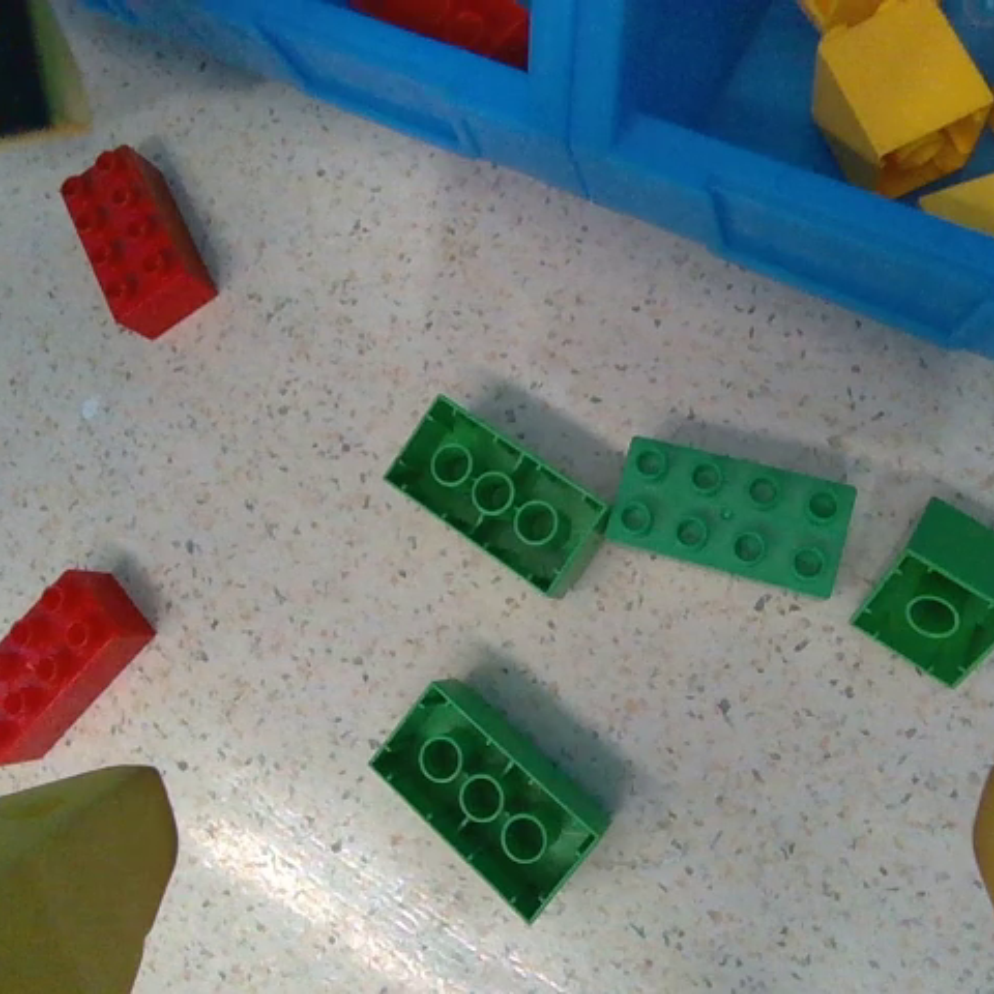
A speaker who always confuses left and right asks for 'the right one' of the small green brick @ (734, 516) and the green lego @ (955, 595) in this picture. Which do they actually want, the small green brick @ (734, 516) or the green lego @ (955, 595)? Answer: the small green brick
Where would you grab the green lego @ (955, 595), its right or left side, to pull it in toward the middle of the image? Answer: left
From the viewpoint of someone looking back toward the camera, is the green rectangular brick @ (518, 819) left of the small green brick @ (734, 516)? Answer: no
